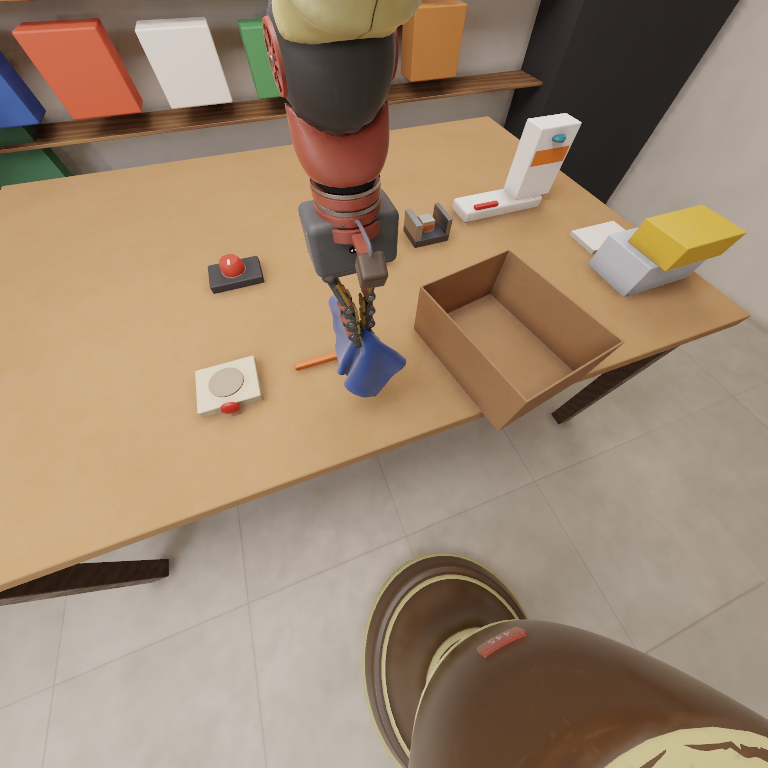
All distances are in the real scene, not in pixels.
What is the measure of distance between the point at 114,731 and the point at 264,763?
465mm

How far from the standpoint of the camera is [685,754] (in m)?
0.186

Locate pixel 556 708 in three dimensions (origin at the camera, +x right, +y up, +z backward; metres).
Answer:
(0.138, -0.259, -0.229)

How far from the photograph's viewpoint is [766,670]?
37.21 inches

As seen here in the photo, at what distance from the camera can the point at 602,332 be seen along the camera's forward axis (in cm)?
53.6

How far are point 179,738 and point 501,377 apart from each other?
1386 millimetres

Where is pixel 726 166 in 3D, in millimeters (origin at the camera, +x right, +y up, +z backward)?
(1946, 1236, -1631)

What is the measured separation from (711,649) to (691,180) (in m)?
2.442

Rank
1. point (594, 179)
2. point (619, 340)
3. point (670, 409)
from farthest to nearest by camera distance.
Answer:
1. point (594, 179)
2. point (670, 409)
3. point (619, 340)

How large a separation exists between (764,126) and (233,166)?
8.504 ft

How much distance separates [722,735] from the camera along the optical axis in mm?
191

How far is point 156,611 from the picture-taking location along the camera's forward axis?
100.0 cm

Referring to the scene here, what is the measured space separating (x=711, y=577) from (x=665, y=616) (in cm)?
25.6

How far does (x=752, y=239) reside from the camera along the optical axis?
5.319 ft

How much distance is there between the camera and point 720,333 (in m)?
1.659

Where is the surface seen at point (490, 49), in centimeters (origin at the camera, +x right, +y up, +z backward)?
(52.7, 165.4, -142.0)

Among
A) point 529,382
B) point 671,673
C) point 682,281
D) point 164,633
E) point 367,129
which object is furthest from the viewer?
point 164,633

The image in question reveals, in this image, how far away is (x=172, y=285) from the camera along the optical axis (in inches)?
29.53

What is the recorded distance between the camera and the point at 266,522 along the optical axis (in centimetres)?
114.3

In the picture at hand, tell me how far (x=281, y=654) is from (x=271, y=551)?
1.009 feet

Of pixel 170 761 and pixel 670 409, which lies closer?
pixel 170 761

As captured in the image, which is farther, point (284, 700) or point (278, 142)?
point (278, 142)

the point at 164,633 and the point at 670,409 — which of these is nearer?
the point at 164,633
